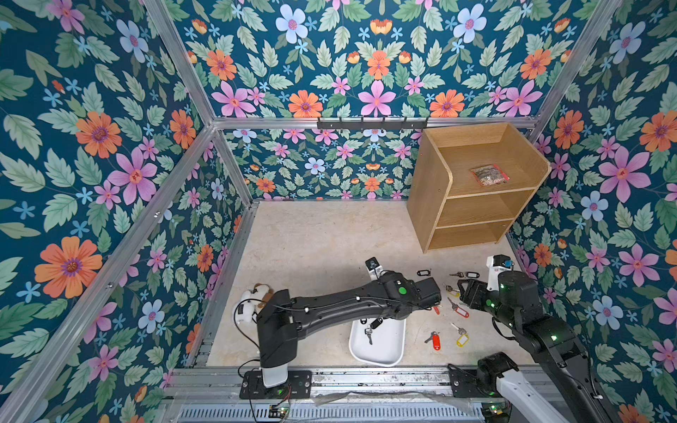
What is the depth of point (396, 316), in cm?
53.3
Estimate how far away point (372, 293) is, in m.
0.497
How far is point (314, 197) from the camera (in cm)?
125.6
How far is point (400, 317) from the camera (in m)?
0.541
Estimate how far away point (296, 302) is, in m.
0.454
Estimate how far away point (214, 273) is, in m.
1.011
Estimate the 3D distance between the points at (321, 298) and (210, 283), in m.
0.719
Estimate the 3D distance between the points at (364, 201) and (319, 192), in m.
0.222
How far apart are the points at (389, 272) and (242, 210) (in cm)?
94.8
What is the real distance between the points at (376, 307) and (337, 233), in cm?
65.2
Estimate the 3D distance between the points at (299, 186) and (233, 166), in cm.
28.5
